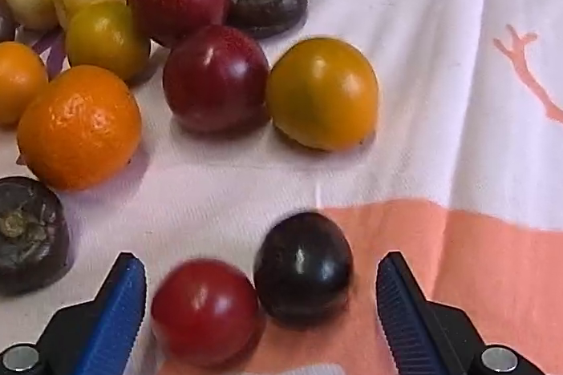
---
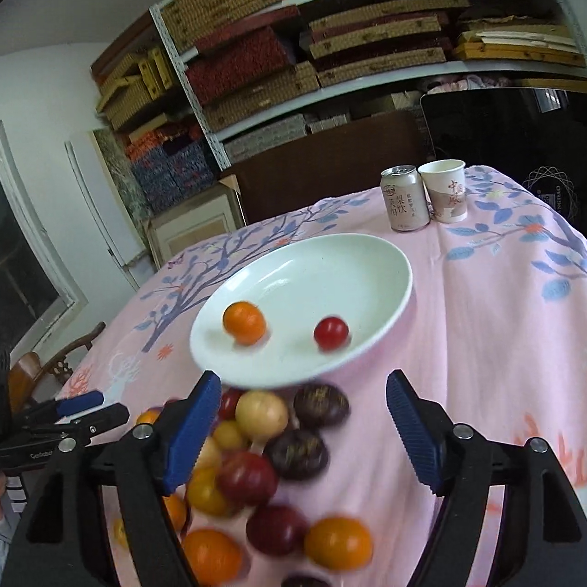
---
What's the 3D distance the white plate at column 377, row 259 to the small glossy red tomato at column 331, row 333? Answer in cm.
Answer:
13.2
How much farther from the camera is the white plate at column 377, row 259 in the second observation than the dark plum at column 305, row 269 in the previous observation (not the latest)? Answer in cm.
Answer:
21.7
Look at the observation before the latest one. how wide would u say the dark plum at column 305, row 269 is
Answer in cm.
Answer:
2.6
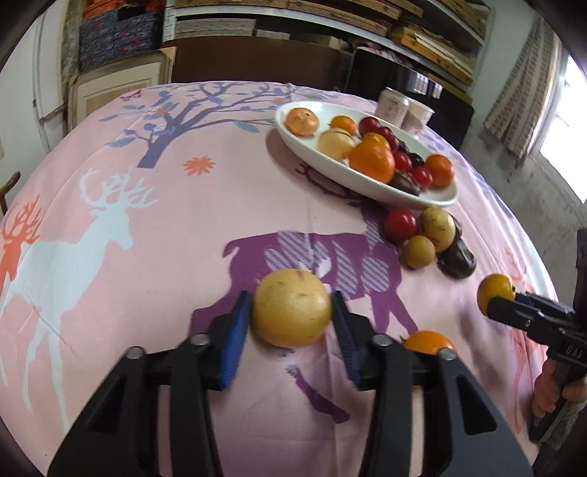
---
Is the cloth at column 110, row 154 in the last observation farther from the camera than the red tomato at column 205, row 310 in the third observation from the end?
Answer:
Yep.
